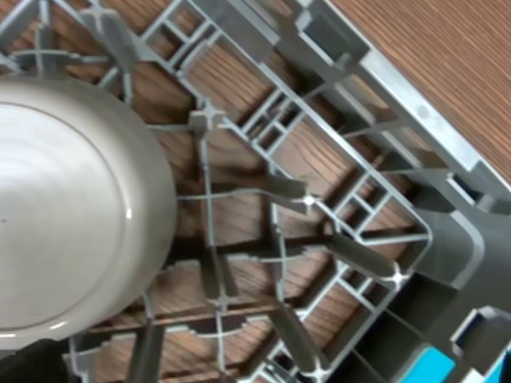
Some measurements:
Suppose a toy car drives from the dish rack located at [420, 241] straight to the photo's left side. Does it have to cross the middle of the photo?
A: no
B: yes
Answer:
B
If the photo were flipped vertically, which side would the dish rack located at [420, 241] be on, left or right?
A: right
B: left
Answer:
A
